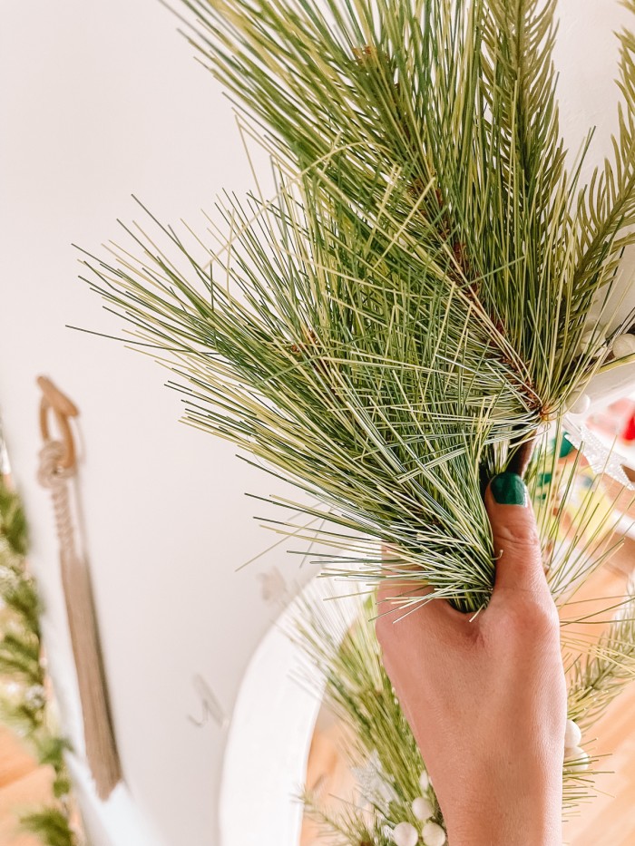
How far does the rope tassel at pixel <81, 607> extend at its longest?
It's about 33.7 centimeters long.

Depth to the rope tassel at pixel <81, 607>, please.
Depth: 70.6 centimeters.

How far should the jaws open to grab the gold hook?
That'd be about 2.8 centimeters.

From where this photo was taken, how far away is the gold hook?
I'd estimate 63.9 centimeters.

